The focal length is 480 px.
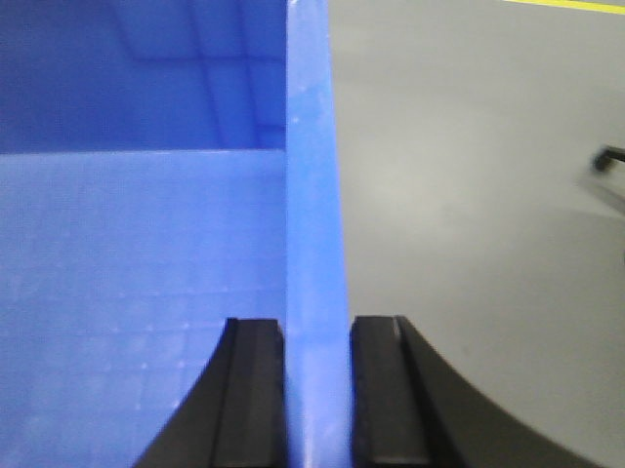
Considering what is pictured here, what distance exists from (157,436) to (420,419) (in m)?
0.045

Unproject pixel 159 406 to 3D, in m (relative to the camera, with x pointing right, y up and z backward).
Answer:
(-0.080, -0.099, -0.256)

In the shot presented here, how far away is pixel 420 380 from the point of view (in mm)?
90

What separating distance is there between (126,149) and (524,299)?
1.113 meters

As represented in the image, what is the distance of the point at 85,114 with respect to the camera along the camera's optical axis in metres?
0.404

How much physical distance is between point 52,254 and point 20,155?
0.194 metres

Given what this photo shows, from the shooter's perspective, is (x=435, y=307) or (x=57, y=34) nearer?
(x=57, y=34)

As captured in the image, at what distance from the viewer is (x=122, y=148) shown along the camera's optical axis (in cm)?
50.0

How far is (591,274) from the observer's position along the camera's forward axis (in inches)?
54.28

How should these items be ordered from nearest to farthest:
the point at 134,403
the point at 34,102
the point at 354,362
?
1. the point at 354,362
2. the point at 134,403
3. the point at 34,102

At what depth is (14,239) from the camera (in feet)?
1.215

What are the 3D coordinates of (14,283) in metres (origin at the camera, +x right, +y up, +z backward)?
(-0.200, -0.044, -0.328)

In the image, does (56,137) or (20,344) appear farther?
(56,137)

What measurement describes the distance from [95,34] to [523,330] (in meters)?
1.214

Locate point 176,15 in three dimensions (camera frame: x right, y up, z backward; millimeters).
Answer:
(-75, 113, -271)

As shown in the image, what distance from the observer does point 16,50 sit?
287mm

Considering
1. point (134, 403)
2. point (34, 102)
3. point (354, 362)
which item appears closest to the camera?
point (354, 362)

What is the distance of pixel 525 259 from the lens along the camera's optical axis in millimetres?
1357

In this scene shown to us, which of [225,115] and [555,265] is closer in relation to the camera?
[225,115]

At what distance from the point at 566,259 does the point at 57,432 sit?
4.587 ft

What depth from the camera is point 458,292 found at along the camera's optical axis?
4.246 feet

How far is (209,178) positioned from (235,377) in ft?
1.202

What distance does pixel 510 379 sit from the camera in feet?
3.901
